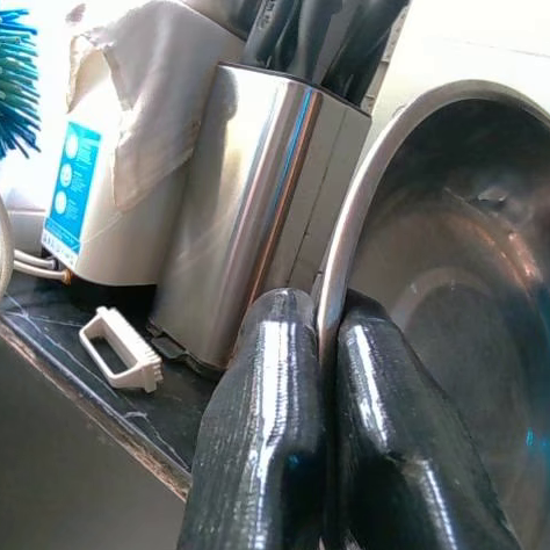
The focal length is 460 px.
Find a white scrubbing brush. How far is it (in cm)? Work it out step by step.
Position in the image: (121, 352)
Endpoints: (102, 370), (140, 336)
Span in the image = √((140 − 102)² + (370 − 336)²) = 51 px
Real span ≈ 3.5 cm
Distance = focal length × real span ÷ span in the image = 460 × 3.5 ÷ 51 = 31.6 cm
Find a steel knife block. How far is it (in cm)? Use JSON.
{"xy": [251, 221], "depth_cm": 34.4}
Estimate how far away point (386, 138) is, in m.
0.096
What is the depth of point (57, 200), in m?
0.409
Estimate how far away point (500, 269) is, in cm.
18.3
